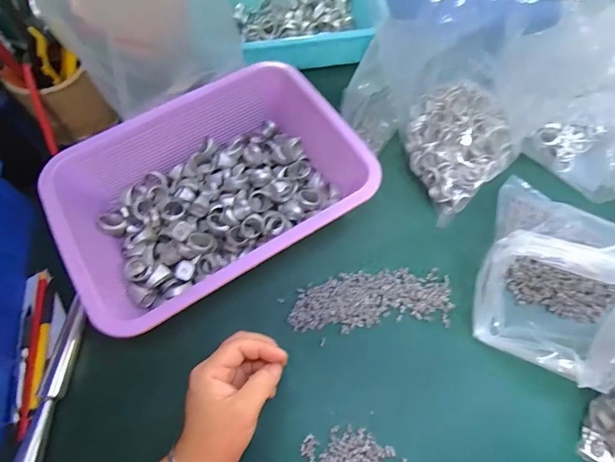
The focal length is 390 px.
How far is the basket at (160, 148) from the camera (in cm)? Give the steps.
Opposite edges: (67, 273), (337, 112)
Physical size ≈ 34.9 cm
Size in pixels = √((337 - 67)² + (273 - 112)²) = 314 px
Depth = focal length · physical size / size in pixels = 390 · 34.9 / 314 = 43.3 cm
